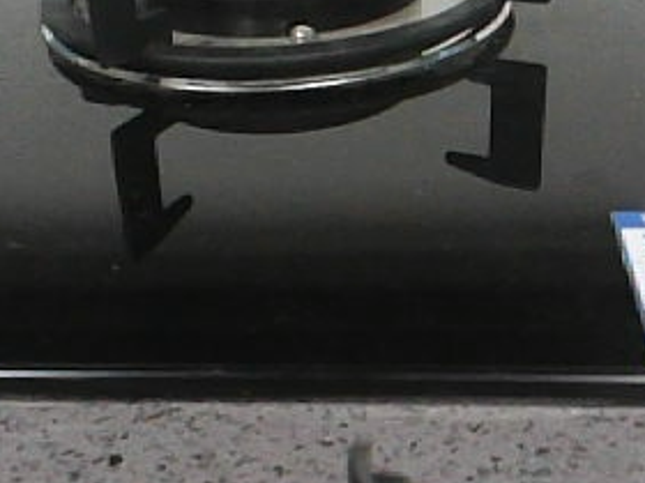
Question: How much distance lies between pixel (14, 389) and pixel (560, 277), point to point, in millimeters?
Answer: roughly 123 millimetres

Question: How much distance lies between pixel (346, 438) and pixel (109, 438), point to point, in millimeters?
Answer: roughly 47 millimetres

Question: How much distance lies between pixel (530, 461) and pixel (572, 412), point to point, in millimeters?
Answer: roughly 17 millimetres

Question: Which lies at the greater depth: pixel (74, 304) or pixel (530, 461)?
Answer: That's pixel (74, 304).

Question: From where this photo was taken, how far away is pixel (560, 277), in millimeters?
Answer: Maybe 259 millimetres.

